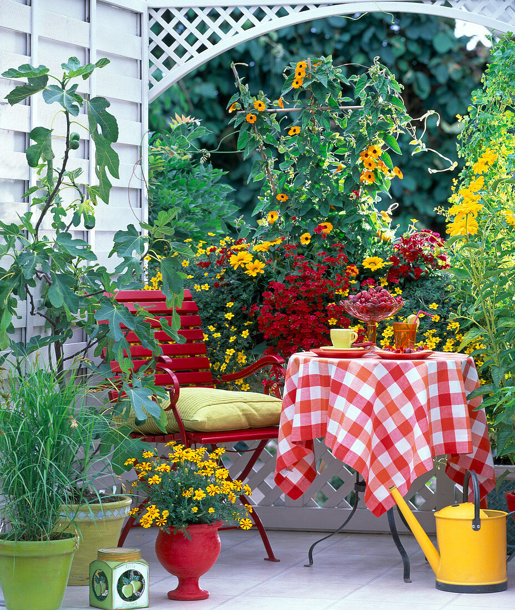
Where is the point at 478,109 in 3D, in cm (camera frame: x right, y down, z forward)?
(98, -87, 669)

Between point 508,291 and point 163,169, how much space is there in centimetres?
387

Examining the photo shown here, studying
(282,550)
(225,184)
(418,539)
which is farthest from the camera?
(225,184)

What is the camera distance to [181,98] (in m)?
10.8

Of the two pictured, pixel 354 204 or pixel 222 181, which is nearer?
pixel 354 204

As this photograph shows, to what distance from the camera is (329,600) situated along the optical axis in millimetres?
4848

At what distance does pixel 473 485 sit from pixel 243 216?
592 centimetres

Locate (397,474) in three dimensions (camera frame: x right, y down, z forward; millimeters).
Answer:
(454, 550, 4881)

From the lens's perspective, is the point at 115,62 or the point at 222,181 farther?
the point at 222,181

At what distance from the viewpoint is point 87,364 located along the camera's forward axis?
18.6ft

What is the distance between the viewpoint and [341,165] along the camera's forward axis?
24.3ft

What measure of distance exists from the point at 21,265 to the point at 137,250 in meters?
0.48

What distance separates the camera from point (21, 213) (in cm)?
583

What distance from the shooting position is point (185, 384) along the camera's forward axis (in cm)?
652

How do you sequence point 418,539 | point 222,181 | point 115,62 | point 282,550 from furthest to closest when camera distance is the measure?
point 222,181
point 115,62
point 282,550
point 418,539

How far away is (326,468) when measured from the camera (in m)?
6.51

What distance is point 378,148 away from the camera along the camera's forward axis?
284 inches

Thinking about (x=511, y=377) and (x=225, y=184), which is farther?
(x=225, y=184)

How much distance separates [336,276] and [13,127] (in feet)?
5.61

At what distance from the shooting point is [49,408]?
4.57 meters

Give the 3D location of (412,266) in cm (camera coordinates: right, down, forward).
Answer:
(71, -18, 689)

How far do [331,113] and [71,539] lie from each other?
3336 millimetres

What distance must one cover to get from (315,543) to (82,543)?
98cm
